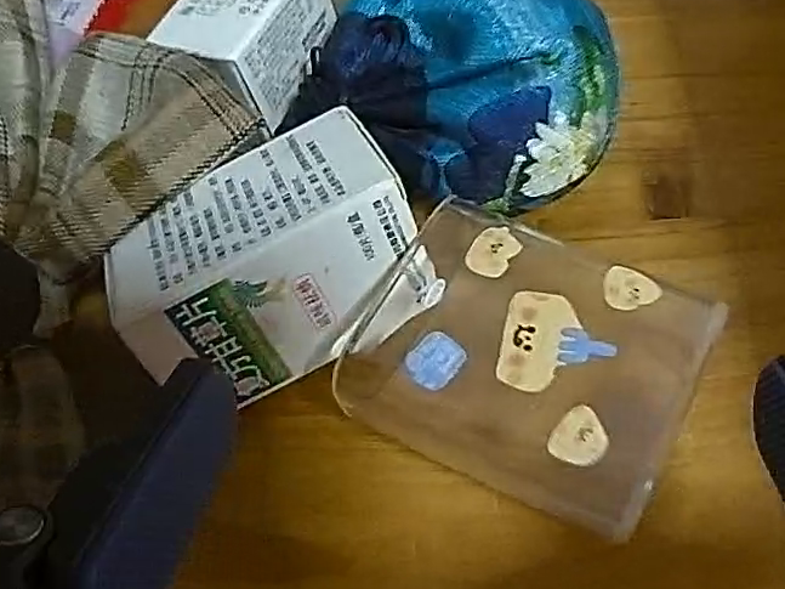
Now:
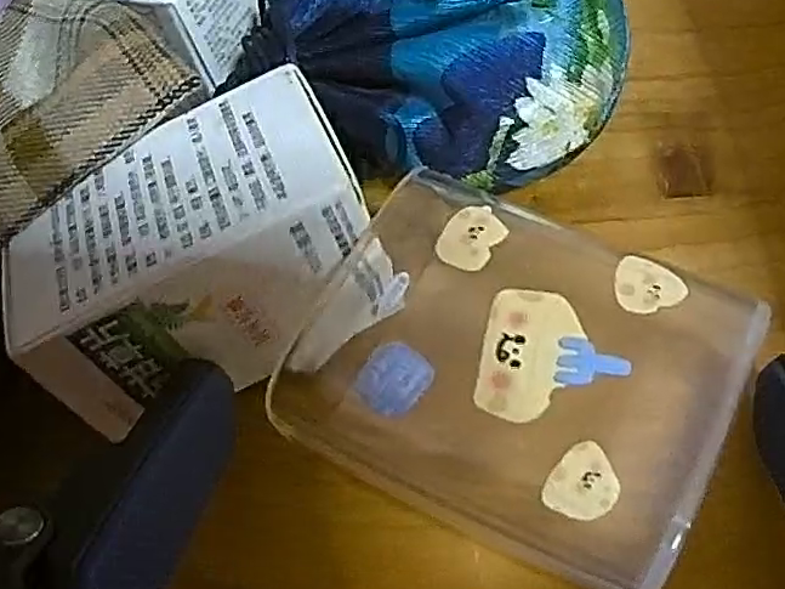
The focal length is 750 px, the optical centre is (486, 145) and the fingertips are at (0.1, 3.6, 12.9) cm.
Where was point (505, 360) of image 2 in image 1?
[520, 345]
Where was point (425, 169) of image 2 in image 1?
[455, 197]
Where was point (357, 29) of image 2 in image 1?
[397, 81]
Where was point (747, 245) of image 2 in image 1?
[717, 259]
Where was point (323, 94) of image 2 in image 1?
[373, 130]
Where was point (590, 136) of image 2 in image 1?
[588, 169]
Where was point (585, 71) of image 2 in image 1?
[584, 116]
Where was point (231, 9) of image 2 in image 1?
[282, 61]
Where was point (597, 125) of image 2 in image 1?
[594, 160]
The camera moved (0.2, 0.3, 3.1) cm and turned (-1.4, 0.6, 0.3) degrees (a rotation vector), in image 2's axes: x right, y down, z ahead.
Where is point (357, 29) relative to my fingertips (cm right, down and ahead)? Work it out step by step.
Match in image 1: (397, 81)
Lens distortion: small
With the camera's turn undone = (397, 81) rotated by (1.4, -0.6, -0.3) degrees = (388, 63)
Parallax in y = 63 − 29 = 34 px
Pixels from centre = 63 − 145 = -82 px
Depth = (focal length × move down − pixels from centre × move ahead) ÷ parallax = (750 × 0.3 − (-82) × 3.1) ÷ 34 = (225 − (-254.2)) ÷ 34 = 479.2 ÷ 34 = 14.1 cm
Right of the camera = (x − centre x) × depth ÷ focal length = (357 − 486) × 14.1 ÷ 750 = -2.4 cm
Down from the camera = (y − centre y) × depth ÷ focal length = (29 − 145) × 14.1 ÷ 750 = -2.2 cm
From the fingertips = (right, down, depth) − fingertips = (-2.4, -2.2, 14.1) − (0.1, 3.6, 12.9) = (-2.5, -5.8, 1.2) cm
If I closed now, would that point be between the fingertips? no
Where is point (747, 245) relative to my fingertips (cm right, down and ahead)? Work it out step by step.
Match in image 1: (717, 259)
Lens distortion: small
With the camera's turn undone = (717, 259) rotated by (1.4, -0.6, -0.3) degrees = (708, 239)
Parallax in x = 708 − 747 = -39 px
Pixels from centre = 708 − 486 = 222 px
Depth = (focal length × move right − pixels from centre × move ahead) ÷ parallax = (750 × 0.2 − 222 × 3.1) ÷ (-39) = (150 − 688.2) ÷ (-39) = -538.2 ÷ (-39) = 13.8 cm
Right of the camera ≈ 5.1 cm
Down from the camera ≈ 2.0 cm
From the fingertips = (right, down, depth) − fingertips = (5.1, 2.0, 13.8) − (0.1, 3.6, 12.9) = (5.0, -1.6, 0.9) cm
If I closed now, would that point be between the fingertips? maybe
